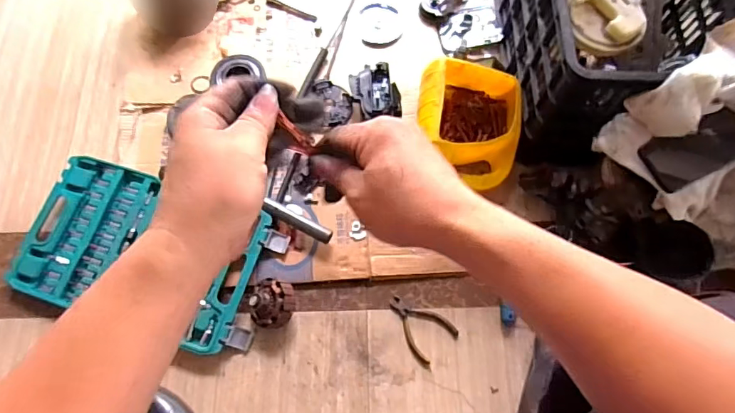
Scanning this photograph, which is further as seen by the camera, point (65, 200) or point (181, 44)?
point (181, 44)

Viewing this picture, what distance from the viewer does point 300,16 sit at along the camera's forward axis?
101.3 cm

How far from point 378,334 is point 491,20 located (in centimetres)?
69.1

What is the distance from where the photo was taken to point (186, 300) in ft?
0.91

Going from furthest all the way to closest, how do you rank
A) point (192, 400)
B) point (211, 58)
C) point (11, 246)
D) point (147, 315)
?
point (211, 58), point (11, 246), point (192, 400), point (147, 315)

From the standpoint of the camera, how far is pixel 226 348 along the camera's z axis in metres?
0.78

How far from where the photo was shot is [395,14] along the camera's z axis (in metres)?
1.00

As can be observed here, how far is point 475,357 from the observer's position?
0.79m

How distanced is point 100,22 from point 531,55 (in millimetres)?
887

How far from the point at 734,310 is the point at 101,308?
0.40 metres

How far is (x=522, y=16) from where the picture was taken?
872mm

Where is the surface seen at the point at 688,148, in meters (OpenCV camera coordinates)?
(0.706, -0.128, 1.039)

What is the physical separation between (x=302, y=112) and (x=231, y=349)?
22.17 inches

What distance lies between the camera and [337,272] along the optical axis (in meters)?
0.81

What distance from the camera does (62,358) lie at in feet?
0.78

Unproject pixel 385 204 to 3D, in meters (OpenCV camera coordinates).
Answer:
(0.011, -0.002, 0.285)

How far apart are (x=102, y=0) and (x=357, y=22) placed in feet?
1.83

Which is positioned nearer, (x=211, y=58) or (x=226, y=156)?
(x=226, y=156)

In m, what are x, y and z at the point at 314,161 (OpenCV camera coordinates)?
(-0.038, -0.032, 0.340)

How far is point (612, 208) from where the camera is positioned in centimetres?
78.6

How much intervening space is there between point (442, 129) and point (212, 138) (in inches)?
24.85

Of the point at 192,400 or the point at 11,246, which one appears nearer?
the point at 192,400

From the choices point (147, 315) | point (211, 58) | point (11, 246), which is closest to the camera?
point (147, 315)
